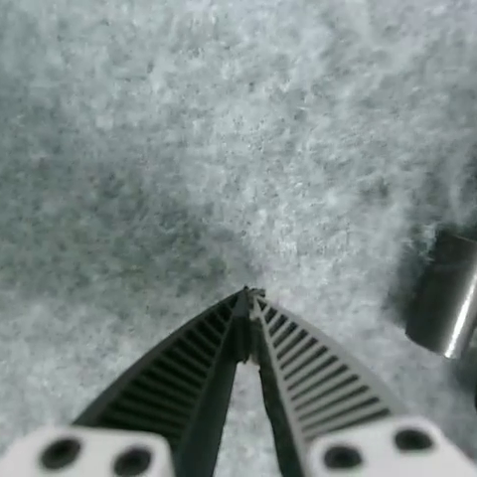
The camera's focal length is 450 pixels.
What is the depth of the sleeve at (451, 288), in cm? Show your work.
Real size: about 3.3 cm
Endpoints: (428, 348), (471, 240)
Size in pixels = sqrt((471 - 428)^2 + (348 - 240)^2) = 116 px
Distance from the camera = focal length * real size / size in pixels = 450 * 3.3 / 116 = 12.8 cm
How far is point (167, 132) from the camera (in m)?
0.133
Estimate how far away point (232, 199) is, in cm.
13.4
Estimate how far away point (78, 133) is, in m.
0.133
